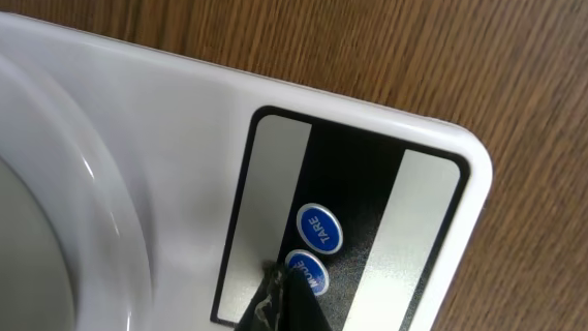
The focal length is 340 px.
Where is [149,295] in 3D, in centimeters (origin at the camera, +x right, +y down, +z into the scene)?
(-4.1, 3.7, 9.5)

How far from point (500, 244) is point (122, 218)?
10.6 centimetres

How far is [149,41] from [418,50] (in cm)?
8.6

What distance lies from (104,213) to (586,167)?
0.127 metres

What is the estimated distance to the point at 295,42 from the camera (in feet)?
0.329

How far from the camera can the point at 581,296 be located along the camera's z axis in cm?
9.4

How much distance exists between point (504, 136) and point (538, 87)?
14 mm

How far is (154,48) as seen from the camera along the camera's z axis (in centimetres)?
11.3

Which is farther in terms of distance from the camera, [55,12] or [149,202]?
[55,12]

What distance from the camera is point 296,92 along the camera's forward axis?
83 millimetres

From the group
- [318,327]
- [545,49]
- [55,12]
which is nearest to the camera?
[318,327]

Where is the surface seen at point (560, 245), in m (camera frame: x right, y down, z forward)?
(0.075, 0.022, 0.093)

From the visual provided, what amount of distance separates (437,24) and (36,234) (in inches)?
4.68

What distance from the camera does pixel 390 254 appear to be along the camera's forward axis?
8.9cm

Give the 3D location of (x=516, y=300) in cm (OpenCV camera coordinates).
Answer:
(6.6, 4.0, 9.9)

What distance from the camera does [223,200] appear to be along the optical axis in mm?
92

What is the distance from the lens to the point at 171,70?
0.090 meters

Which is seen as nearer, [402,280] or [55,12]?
[402,280]

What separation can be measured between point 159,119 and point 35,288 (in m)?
0.055

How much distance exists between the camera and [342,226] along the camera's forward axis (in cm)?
8.9

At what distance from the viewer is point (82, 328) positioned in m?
0.089

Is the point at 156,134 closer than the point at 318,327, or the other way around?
the point at 318,327

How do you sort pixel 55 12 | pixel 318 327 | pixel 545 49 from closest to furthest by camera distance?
pixel 318 327, pixel 545 49, pixel 55 12
